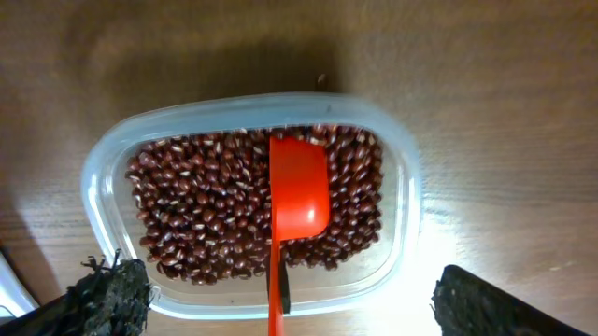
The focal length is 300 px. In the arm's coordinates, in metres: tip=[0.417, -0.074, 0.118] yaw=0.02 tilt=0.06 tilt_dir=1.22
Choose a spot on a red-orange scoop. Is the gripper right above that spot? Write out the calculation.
Red-orange scoop: at (297, 158)
Spot straight below the gripper: (294, 197)
Error right in the picture: about 0.002 m
Error up in the picture: about 0.017 m
Picture right, in the arm's axes = (cos(yaw), sin(yaw)) = (cos(0.02), sin(0.02)) = (1.000, 0.020)
Picture up, in the arm's axes = (-sin(yaw), cos(yaw)) = (-0.020, 1.000)
Move = error right * picture right + error up * picture up = 0.002 * (1.000, 0.020) + 0.017 * (-0.020, 1.000) = (0.002, 0.017) m
Target = tip + move = (0.417, -0.074) + (0.002, 0.017) = (0.419, -0.057) m
Distance to move = sqrt(0.002^2 + 0.017^2) = 0.017 m
Lined up (within 0.02 m)? 0.017 < 0.02, so yes
